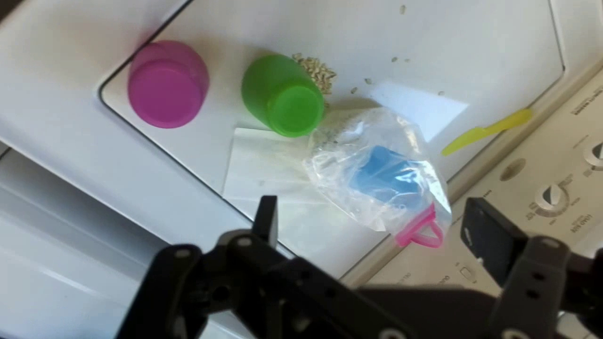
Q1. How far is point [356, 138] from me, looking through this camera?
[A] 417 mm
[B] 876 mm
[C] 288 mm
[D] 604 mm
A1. A

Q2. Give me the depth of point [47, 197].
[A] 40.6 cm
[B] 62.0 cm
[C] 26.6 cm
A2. A

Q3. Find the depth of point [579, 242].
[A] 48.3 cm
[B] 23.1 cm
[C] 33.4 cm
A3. A

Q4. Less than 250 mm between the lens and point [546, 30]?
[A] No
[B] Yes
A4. A

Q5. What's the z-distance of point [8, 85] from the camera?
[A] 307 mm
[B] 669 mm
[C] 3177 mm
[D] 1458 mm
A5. A

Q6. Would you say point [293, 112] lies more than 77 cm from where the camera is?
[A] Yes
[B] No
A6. B

